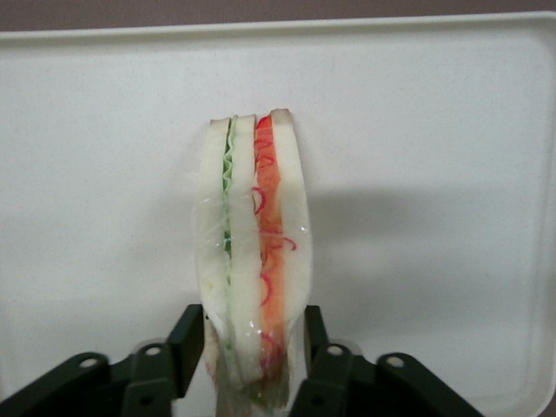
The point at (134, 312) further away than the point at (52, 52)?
yes
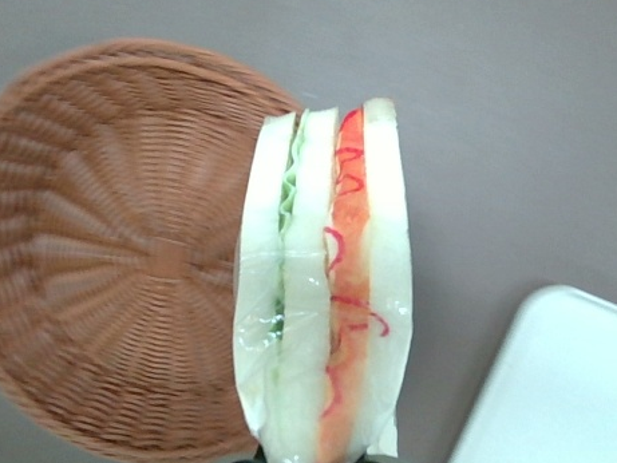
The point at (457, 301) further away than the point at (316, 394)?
yes
